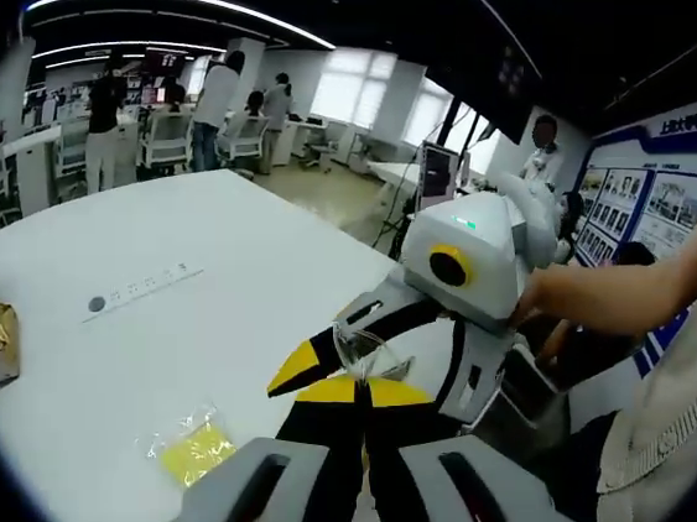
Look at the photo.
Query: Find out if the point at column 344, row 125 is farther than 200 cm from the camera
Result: Yes
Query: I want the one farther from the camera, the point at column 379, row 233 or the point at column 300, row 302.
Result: Probably the point at column 379, row 233.
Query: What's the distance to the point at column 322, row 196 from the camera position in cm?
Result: 339 cm or so.
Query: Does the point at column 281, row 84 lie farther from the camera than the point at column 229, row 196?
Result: Yes
